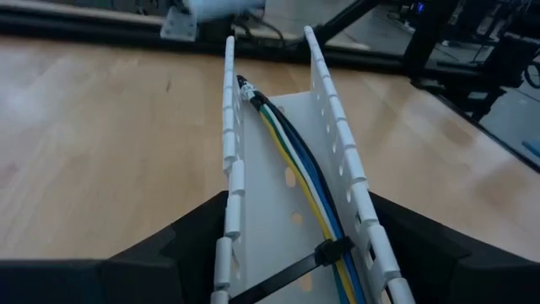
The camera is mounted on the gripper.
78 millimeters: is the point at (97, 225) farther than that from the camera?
Yes
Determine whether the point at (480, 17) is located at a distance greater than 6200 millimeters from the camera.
No
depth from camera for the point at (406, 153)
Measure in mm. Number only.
299
